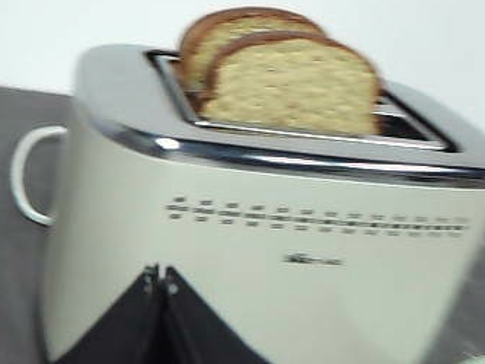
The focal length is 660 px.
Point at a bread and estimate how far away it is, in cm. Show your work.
Location: (275, 77)
Edge pixels: (209, 71), (379, 88)
Apparent span = √((379 - 209)² + (88 - 71)²) = 171 px
Physical span ≈ 9.6 cm
Depth = focal length · physical span / apparent span = 660 · 9.6 / 171 = 37.1 cm
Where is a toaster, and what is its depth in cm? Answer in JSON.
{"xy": [331, 245], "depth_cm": 34.2}
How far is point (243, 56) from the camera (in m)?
0.351
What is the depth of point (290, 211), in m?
0.328
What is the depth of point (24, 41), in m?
0.792
